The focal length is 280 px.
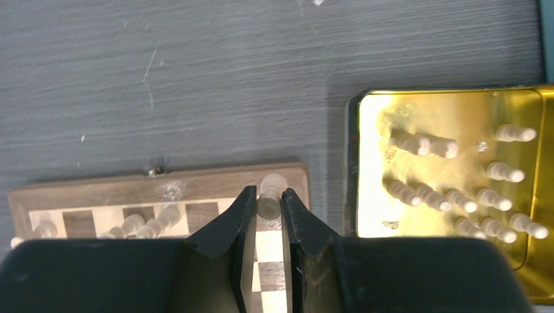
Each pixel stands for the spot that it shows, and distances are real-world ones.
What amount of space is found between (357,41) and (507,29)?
0.127 m

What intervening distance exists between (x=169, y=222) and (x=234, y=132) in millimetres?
100

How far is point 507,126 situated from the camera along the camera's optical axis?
0.793 ft

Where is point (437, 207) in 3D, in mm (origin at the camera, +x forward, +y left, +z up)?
(226, -132, -39)

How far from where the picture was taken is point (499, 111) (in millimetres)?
248

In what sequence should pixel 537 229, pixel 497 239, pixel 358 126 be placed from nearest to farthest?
1. pixel 358 126
2. pixel 537 229
3. pixel 497 239

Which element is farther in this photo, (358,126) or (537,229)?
(537,229)

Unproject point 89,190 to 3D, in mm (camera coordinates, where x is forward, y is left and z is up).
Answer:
(262, 172, -28)

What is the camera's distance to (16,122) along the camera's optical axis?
0.284 meters

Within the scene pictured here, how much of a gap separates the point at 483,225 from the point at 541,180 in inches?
2.44

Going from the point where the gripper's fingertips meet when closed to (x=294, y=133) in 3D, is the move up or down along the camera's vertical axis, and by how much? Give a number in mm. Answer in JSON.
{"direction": "up", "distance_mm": 43}

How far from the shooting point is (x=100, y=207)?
0.866 feet

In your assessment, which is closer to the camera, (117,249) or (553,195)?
(117,249)

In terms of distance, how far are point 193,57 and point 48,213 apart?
0.204 meters

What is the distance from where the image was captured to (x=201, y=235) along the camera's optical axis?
0.083 metres

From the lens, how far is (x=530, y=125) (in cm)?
24.8

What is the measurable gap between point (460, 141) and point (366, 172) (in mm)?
89

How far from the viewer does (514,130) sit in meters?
0.232

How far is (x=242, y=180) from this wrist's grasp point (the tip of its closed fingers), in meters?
0.105

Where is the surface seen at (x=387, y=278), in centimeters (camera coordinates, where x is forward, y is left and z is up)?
(3.1, -1.2, -1.3)

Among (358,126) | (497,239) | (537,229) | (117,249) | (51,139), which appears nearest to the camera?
(117,249)

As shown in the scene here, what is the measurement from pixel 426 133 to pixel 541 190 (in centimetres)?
11.3

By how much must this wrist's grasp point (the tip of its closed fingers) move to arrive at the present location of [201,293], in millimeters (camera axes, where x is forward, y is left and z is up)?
(-102, 9, -5)

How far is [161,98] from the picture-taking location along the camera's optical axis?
0.270 m

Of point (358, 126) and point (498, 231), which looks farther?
point (498, 231)

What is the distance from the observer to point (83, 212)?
0.872 feet

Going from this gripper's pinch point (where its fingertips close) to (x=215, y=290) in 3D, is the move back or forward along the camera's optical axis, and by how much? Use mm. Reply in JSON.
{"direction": "back", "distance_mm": 95}
